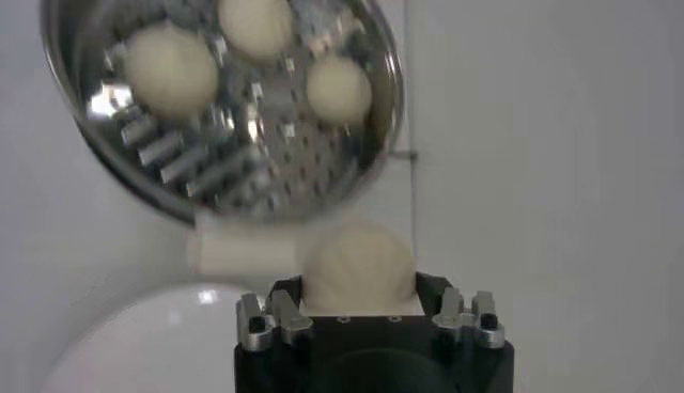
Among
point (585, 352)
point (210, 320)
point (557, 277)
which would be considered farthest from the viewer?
point (210, 320)

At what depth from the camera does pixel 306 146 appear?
0.39m

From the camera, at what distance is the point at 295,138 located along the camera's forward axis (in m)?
0.38

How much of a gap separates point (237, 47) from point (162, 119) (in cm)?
10.8

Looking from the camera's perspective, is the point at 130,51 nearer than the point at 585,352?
Yes

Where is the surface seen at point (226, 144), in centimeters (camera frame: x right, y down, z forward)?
(-11.7, -5.8, 34.8)

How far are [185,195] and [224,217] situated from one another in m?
0.07

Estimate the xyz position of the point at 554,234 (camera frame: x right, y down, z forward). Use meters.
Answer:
(0.242, 0.036, 0.404)

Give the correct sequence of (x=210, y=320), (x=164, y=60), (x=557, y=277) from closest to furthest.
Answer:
(x=164, y=60) < (x=557, y=277) < (x=210, y=320)

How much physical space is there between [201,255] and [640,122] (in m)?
0.42

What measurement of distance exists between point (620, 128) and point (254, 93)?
37.9 centimetres

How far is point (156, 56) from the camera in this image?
0.29 meters

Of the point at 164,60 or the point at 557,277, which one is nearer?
the point at 164,60

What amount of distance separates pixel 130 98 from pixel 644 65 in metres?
0.49

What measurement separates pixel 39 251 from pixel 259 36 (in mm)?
332

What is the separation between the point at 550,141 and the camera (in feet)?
1.38

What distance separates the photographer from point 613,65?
1.207 feet

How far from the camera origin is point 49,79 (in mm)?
411

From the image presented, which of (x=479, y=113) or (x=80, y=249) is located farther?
(x=479, y=113)

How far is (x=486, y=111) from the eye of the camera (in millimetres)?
510

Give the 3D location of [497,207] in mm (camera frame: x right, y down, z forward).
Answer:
(206, 6, 474)

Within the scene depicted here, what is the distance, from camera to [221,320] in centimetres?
43.8

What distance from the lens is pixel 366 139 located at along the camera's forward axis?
0.40 metres
